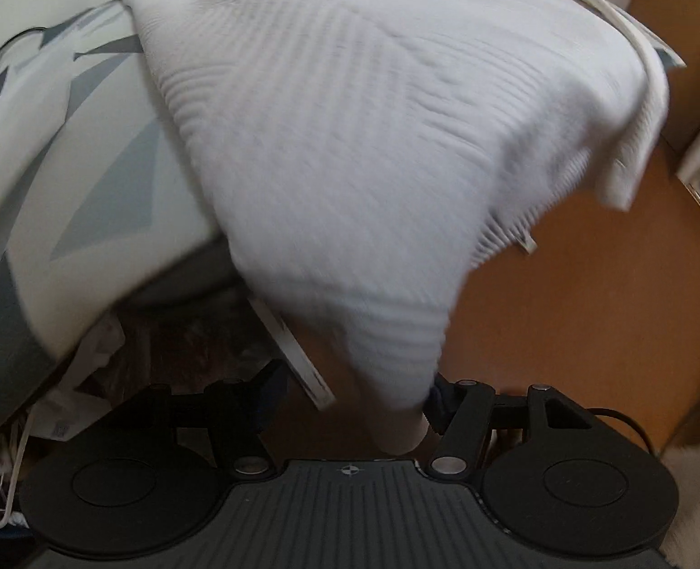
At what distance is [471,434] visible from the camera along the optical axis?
7.2 cm

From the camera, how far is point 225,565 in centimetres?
3.4

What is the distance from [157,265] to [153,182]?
0.089ft

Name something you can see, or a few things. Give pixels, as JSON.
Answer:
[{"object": "white wire rack", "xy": [3, 485]}]

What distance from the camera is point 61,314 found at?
66 mm

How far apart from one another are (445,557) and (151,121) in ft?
0.454

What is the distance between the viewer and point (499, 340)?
2.046 ft

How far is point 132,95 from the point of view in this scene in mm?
100

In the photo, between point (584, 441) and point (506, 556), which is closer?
point (506, 556)

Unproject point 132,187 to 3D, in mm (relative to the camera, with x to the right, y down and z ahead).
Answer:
(-62, -28, 80)

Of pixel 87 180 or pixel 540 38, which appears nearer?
pixel 87 180

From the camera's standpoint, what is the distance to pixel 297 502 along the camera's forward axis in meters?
0.050

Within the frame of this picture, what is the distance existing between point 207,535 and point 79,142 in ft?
0.448

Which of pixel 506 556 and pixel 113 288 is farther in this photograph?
pixel 113 288

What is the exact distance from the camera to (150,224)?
0.075 metres

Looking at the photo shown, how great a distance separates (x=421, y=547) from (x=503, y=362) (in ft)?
2.121

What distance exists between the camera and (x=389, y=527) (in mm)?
44

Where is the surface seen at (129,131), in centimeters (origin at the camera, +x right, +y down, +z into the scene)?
(-7.6, -5.3, 9.0)
